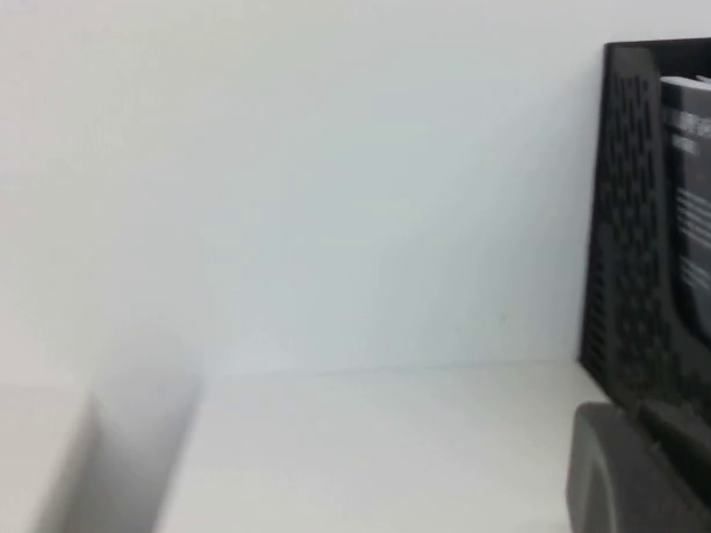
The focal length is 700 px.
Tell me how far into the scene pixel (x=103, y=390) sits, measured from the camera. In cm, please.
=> 64.0
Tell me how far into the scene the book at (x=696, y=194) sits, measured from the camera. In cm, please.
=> 44.4
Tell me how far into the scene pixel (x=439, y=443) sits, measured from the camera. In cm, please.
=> 55.1
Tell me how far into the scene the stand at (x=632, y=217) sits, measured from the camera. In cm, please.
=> 52.8
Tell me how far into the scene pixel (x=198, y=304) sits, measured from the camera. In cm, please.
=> 61.6
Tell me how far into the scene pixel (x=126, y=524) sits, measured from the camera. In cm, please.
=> 68.7
